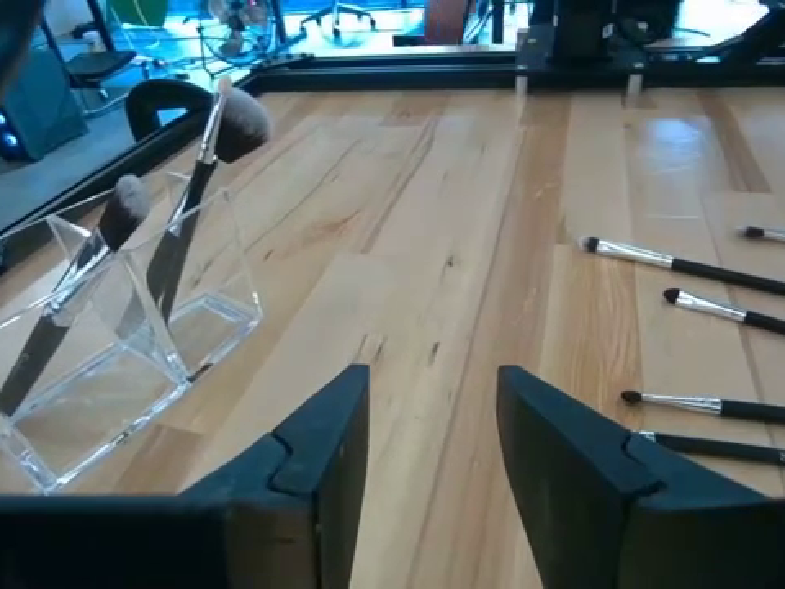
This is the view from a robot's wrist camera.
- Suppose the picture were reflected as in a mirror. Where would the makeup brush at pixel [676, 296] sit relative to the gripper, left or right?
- Left
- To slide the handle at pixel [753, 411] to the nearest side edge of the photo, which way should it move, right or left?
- Right
